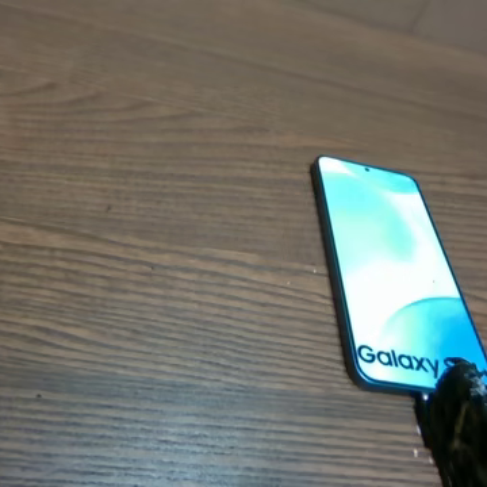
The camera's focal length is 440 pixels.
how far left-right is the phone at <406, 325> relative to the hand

Right 10.6 cm.

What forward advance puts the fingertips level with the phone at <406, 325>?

About 10.8 cm.

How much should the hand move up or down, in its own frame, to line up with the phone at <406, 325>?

Down 6.0 cm.

